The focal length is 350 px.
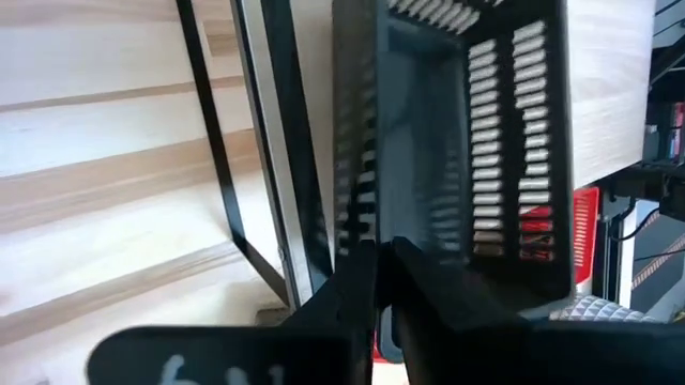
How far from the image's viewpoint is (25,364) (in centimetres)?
24.2

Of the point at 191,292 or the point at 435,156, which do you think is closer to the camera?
the point at 435,156

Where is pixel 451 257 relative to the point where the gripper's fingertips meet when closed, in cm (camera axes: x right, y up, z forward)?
(4.7, -1.5, 7.6)

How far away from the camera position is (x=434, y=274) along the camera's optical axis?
0.254 ft

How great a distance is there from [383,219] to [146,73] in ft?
0.784

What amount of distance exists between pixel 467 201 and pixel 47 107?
0.906 ft

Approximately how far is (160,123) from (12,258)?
0.132 metres

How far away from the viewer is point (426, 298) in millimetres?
70

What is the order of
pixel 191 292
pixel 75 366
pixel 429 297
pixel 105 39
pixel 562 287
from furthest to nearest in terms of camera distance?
pixel 191 292 > pixel 105 39 > pixel 562 287 > pixel 429 297 > pixel 75 366

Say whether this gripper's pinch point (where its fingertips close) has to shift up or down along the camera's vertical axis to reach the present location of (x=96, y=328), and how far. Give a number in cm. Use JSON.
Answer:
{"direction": "down", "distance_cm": 8.5}

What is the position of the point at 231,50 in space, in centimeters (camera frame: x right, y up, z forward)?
(-9.3, 11.9, 28.4)

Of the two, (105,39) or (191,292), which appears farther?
(191,292)

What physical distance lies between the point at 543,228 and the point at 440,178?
2.12 inches

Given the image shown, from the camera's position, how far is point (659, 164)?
1.893ft

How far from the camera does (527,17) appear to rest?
6.44 inches

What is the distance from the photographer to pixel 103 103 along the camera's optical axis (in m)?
0.244

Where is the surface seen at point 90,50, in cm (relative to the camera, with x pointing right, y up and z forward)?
(-17.6, 9.9, 23.5)

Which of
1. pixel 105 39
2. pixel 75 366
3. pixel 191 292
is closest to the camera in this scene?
pixel 75 366

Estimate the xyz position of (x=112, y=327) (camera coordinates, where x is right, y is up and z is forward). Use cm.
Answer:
(-18.2, -10.5, 26.8)

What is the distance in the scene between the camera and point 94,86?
0.239 meters

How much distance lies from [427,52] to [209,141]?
19.2cm

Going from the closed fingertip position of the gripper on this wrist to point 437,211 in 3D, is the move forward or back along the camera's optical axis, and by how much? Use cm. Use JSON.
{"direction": "forward", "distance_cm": 7.3}

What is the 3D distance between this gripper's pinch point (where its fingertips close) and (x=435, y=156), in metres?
0.090

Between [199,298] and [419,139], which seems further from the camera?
[199,298]

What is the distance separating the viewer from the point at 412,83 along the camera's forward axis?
0.570ft

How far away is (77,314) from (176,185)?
0.118 meters

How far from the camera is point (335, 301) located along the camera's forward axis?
0.065m
